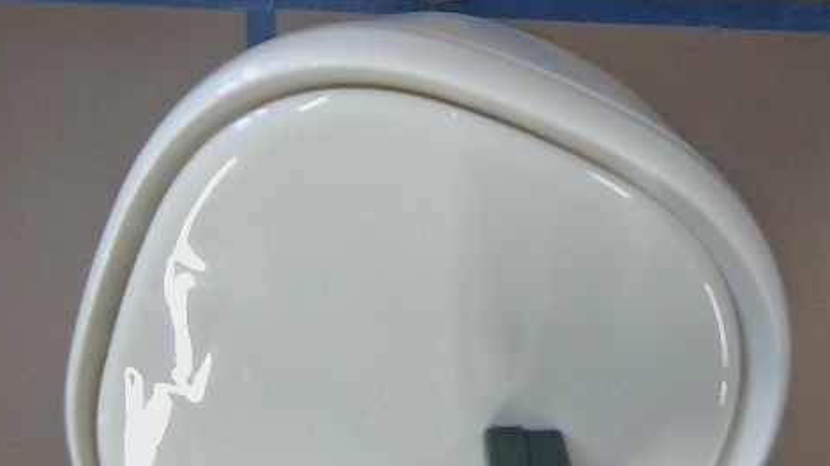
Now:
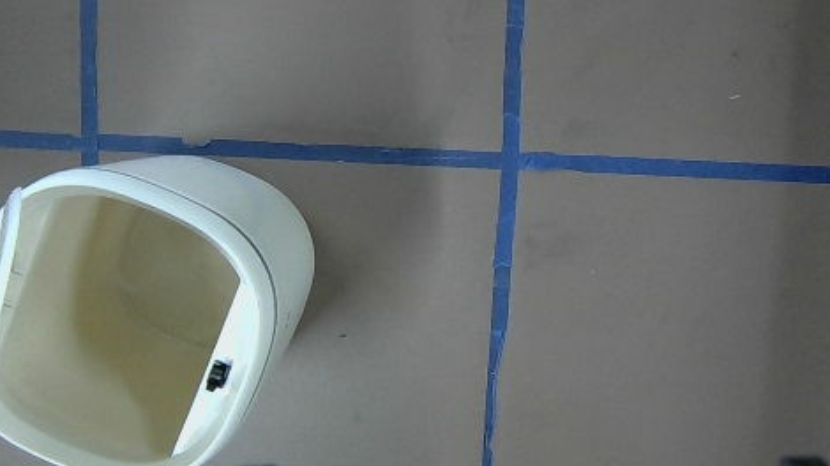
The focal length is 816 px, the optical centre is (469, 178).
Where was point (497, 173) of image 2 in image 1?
out of view
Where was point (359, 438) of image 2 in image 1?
out of view
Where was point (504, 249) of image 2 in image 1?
out of view
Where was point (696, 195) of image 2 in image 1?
out of view
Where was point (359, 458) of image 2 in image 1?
out of view
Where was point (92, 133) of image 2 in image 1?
out of view
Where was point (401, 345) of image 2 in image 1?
[787, 344]
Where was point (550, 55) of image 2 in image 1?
out of view
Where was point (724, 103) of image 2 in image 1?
out of view
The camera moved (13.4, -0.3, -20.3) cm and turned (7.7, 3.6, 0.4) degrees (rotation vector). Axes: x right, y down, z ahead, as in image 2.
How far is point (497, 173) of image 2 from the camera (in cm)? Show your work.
Match in image 1: out of view, so can't triangulate
Depth ≈ 46.8 cm
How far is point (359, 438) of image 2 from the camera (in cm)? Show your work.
Match in image 1: out of view, so can't triangulate
Depth ≈ 49.2 cm
